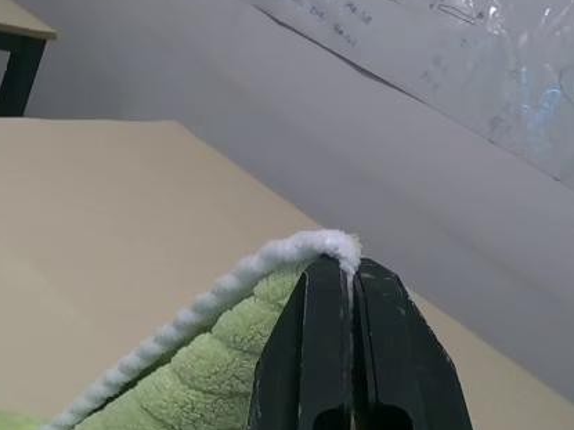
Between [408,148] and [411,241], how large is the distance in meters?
0.215

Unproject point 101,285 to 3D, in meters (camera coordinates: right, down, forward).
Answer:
(-0.215, 0.083, 0.633)

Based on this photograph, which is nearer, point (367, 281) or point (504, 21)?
point (367, 281)

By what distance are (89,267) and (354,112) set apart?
2.693ft

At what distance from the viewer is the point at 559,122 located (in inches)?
42.83

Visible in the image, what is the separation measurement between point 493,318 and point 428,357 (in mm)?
1221

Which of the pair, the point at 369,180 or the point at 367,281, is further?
the point at 369,180

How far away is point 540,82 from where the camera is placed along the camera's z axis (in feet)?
3.597

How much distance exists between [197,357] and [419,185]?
114.7cm

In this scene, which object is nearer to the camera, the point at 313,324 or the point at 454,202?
the point at 313,324

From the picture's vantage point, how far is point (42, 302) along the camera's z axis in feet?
1.834

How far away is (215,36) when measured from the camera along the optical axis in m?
1.481

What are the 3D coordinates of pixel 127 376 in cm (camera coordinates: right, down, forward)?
(-5.2, 5.3, 17.7)

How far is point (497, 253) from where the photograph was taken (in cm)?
118.3

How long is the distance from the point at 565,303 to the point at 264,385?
120.4 centimetres

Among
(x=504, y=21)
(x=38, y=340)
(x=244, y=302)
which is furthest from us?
(x=504, y=21)

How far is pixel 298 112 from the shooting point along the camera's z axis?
1.379 m

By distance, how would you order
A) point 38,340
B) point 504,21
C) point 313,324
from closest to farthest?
point 313,324 → point 38,340 → point 504,21

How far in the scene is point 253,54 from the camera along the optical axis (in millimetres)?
1426

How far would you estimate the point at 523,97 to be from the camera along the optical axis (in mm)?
1114

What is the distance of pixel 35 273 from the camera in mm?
595

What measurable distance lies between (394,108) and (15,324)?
0.957m

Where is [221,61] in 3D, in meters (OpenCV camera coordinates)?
(-0.175, -0.412, 1.482)
